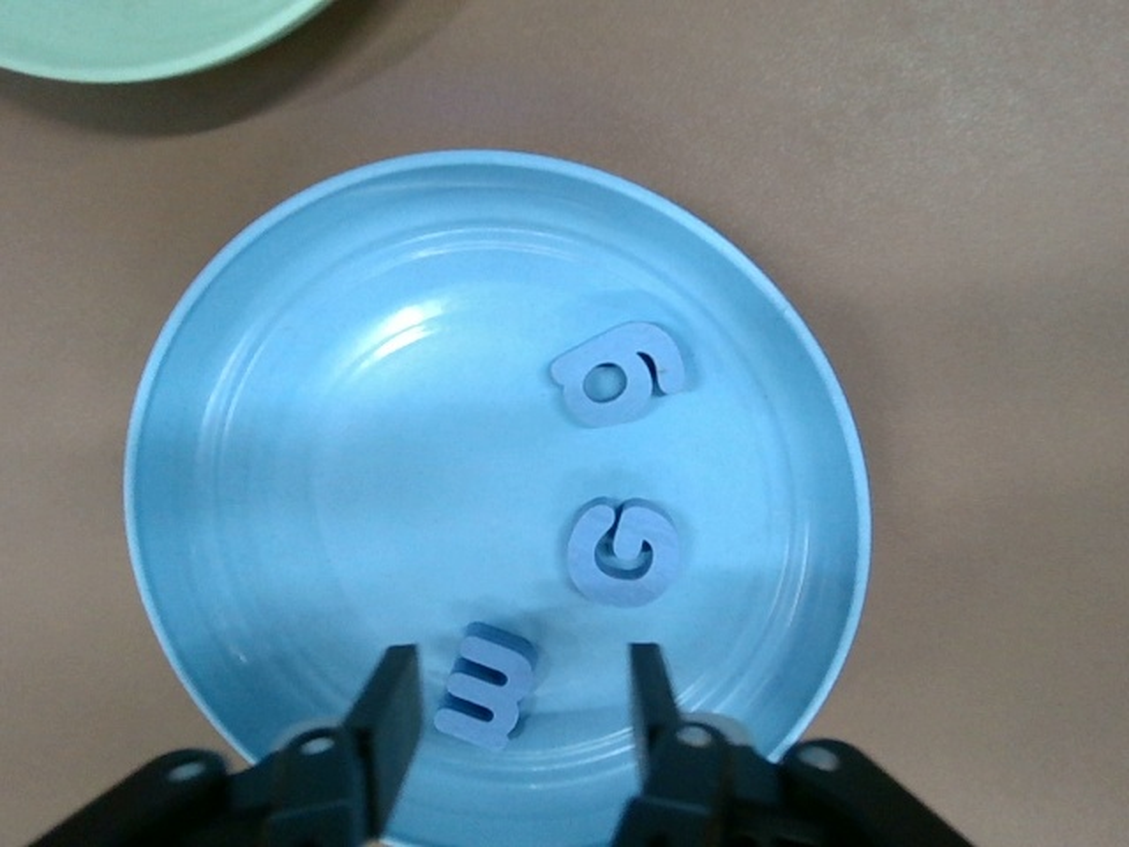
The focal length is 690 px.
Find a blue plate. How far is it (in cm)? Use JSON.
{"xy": [362, 468], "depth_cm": 20.0}
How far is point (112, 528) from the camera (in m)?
0.22
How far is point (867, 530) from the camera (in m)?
0.17
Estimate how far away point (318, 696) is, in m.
0.21
